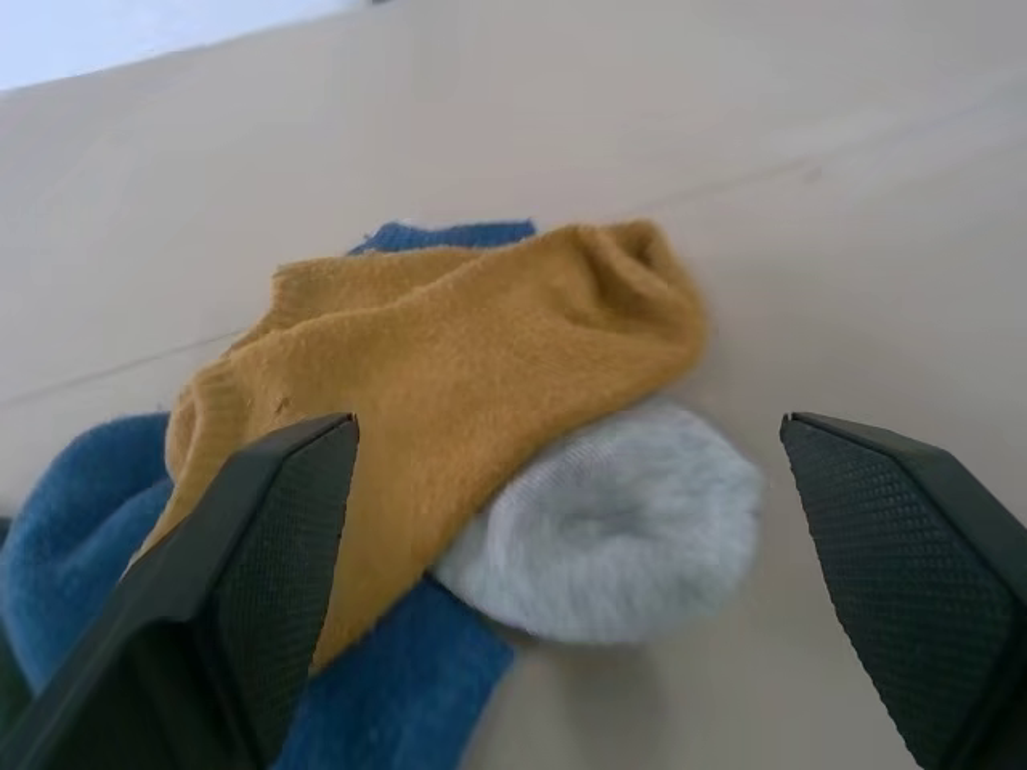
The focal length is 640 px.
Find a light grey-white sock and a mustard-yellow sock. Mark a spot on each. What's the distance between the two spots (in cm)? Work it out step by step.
Light grey-white sock: at (618, 522), depth ≈ 13.3 cm
Mustard-yellow sock: at (466, 361), depth ≈ 16.9 cm
Gap in the image plane ≈ 4.9 cm
Depth gap = 16.9 − 13.3 = 3.6 cm
Straight-line distance = √(gap in the image plane² + depth gap²) = √(4.9² + 3.6²) = 6.1 cm
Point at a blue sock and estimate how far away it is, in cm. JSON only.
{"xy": [95, 512], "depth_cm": 14.4}
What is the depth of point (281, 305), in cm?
19.7
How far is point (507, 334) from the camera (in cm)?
17.6
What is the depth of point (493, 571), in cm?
13.5
